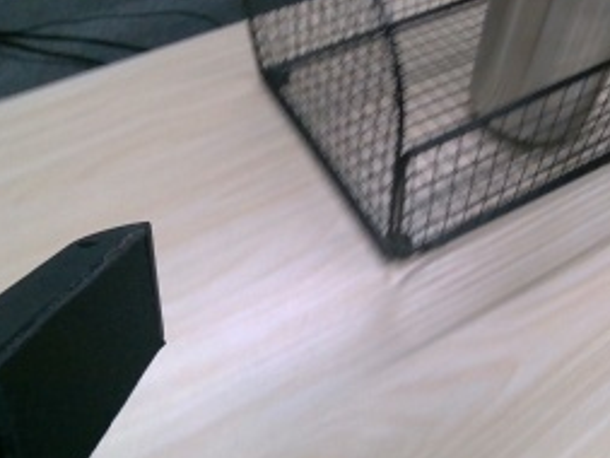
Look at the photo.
<question>Who's farther from the camera here, the spot at (230, 42) or the spot at (534, 97)?
1: the spot at (230, 42)
2: the spot at (534, 97)</question>
<answer>1: the spot at (230, 42)</answer>
<question>Say the depth of the spot at (454, 343).
1: 39.2cm
2: 19.7cm
3: 14.0cm
4: 27.8cm</question>
<answer>4: 27.8cm</answer>
<question>In three-dimensional space, how far apart are the spot at (454, 343) and the spot at (49, 198)?
1: 41.1cm
2: 28.1cm</question>
<answer>2: 28.1cm</answer>
<question>please estimate depth for the spot at (464, 222)
1: 31.6cm
2: 15.3cm</question>
<answer>1: 31.6cm</answer>
<question>Where along the depth axis is the spot at (210, 18), counting from the camera?
1: 289.2cm
2: 157.0cm
3: 981.2cm
4: 532.7cm</question>
<answer>2: 157.0cm</answer>
<question>Guess how far the spot at (225, 128) is from the lens.
1: 61.2cm
2: 39.3cm</question>
<answer>2: 39.3cm</answer>
<question>Does the gap between the lens and the spot at (49, 198) exceed 50cm?
1: No
2: Yes</question>
<answer>1: No</answer>
<question>Checking: how far is the spot at (534, 97) from the spot at (230, 42)?
1: 28.4cm
2: 48.0cm</question>
<answer>1: 28.4cm</answer>
